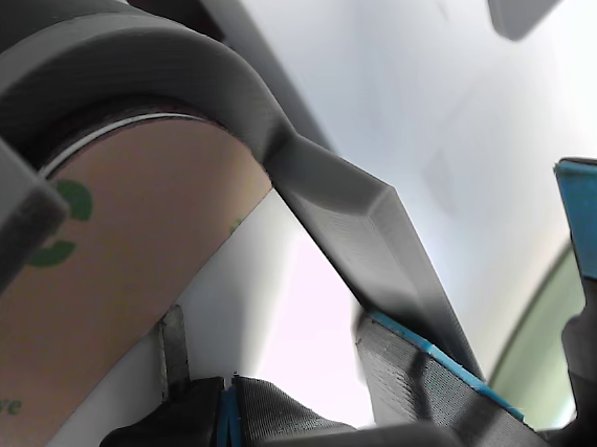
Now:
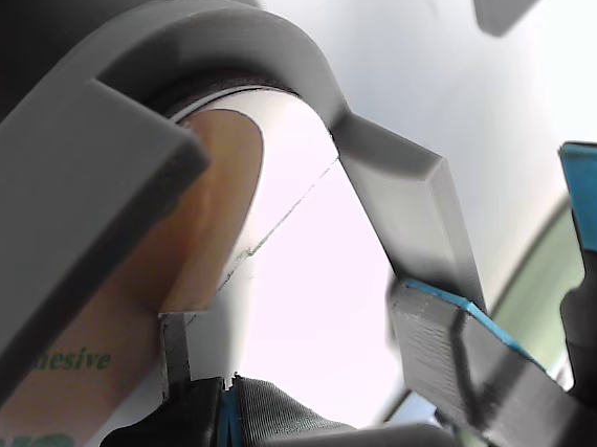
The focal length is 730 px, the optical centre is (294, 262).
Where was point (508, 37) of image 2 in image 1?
[527, 40]
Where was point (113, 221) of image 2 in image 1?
out of view
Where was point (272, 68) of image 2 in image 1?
[190, 91]
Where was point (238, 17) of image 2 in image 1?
[142, 37]
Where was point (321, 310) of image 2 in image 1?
[271, 347]
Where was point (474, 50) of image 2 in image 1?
[491, 55]
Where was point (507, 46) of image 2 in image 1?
[526, 50]
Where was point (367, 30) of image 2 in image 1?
[369, 35]
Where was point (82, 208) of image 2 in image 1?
out of view
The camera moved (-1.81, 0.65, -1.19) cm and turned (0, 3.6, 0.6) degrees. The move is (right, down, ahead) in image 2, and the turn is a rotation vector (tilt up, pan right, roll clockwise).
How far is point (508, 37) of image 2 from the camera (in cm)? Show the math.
In image 1: (527, 40)
Lens distortion: too large to triangulate
Depth ~ 36.9 cm
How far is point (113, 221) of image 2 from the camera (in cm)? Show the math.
In image 1: out of view, so can't triangulate
Depth ~ 7.5 cm
